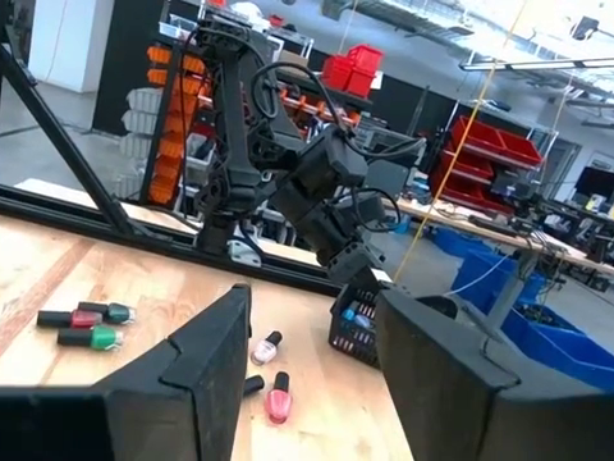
What distance is pixel (94,245) from the camera at?
A: 1.11 meters B: 2.08 meters C: 0.59 meters
Answer: C
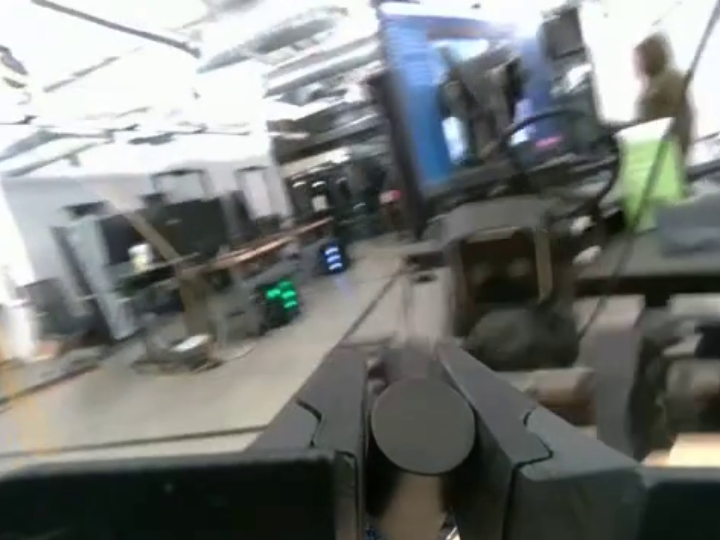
What distance is pixel (215,158) from the camera at?
A: 8.91 meters B: 5.04 meters
Answer: B
